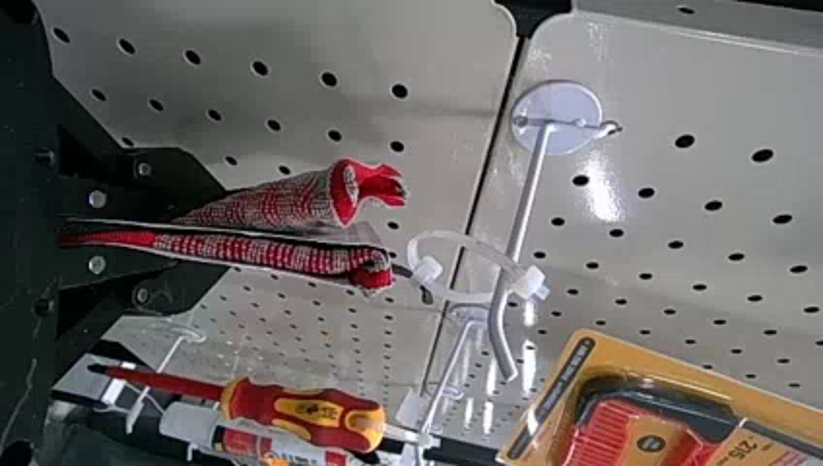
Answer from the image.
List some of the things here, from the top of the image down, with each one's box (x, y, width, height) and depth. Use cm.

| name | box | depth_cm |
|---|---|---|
| metal pegboard hook | [487, 82, 134, 301] | 15.8 |
| metal pegboard hook | [423, 303, 66, 105] | 29.8 |
| metal pegboard hook | [415, 305, 72, 153] | 29.3 |
| yellow packaged tool | [499, 330, 324, 136] | 21.9 |
| red yellow screwdriver | [89, 365, 297, 87] | 23.9 |

